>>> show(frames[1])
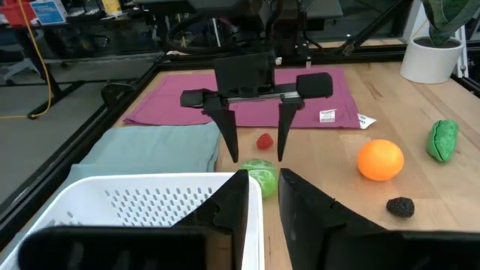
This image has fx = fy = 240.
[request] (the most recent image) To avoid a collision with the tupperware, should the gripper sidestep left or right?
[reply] right
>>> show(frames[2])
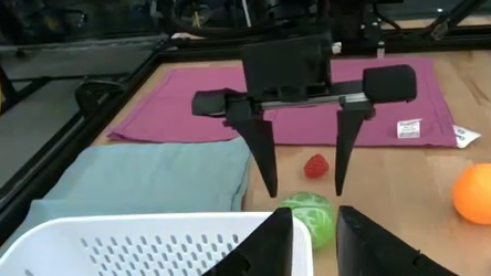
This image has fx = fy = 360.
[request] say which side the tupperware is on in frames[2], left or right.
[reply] left
